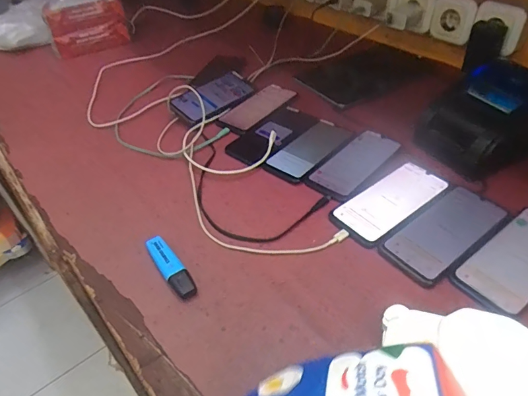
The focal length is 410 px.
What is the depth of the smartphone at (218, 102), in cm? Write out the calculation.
Edge pixels: (177, 114), (247, 81)
True span across the line of sight ≈ 14.7 cm
Span in the image = √((247 − 177)² + (114 − 81)²) = 77 px
Distance from the camera = focal length × true span / span in the image = 410 × 14.7 / 77 = 78.3 cm
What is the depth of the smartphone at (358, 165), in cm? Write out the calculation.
Edge pixels: (321, 192), (381, 134)
True span across the line of sight ≈ 12.9 cm
Span in the image = √((381 − 321)² + (192 − 134)²) = 83 px
Distance from the camera = focal length × true span / span in the image = 410 × 12.9 / 83 = 63.7 cm
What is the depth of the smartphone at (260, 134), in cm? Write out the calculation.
Edge pixels: (236, 159), (305, 113)
True span across the line of sight ≈ 14.2 cm
Span in the image = √((305 − 236)² + (159 − 113)²) = 83 px
Distance from the camera = focal length × true span / span in the image = 410 × 14.2 / 83 = 70.1 cm
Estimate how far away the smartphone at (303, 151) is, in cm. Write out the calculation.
Edge pixels: (265, 165), (352, 133)
True span across the line of sight ≈ 14.9 cm
Span in the image = √((352 − 265)² + (165 − 133)²) = 93 px
Distance from the camera = focal length × true span / span in the image = 410 × 14.9 / 93 = 65.7 cm
